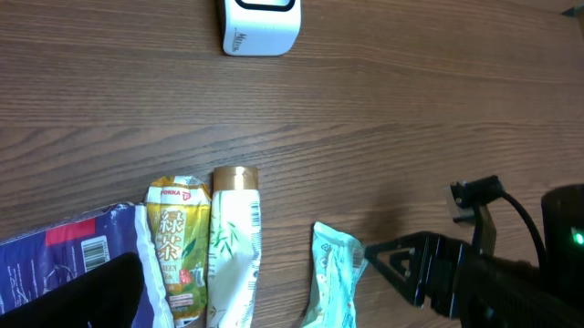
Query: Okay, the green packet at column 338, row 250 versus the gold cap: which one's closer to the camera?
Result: the gold cap
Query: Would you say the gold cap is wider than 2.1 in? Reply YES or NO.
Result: NO
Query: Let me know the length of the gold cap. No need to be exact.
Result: about 2 in
